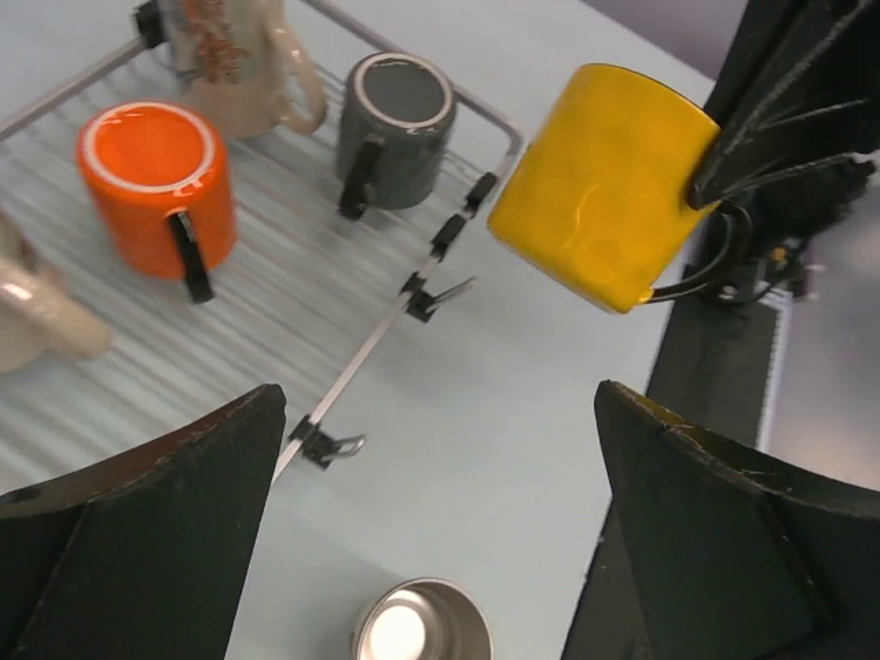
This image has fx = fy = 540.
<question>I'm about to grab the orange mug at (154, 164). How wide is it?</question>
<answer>~80 mm.</answer>
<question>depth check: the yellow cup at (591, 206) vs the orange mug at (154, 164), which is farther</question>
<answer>The orange mug.</answer>
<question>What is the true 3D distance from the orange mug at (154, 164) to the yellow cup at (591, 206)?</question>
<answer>~256 mm.</answer>
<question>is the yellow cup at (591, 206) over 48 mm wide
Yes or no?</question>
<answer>Yes.</answer>
